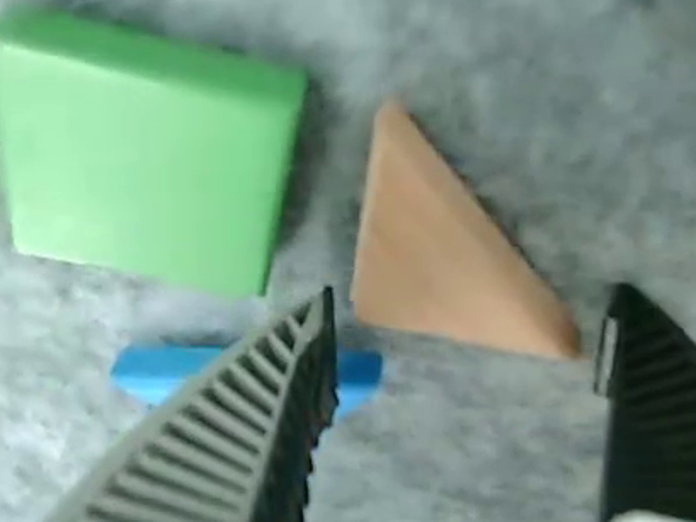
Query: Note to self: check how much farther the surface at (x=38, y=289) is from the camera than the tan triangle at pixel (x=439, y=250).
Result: Looks like 3.4 cm.
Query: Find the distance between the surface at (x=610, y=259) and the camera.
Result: It's roughly 10.4 cm from the lens.
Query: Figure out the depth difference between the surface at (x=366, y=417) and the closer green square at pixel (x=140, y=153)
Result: Depth difference is 5.2 cm.
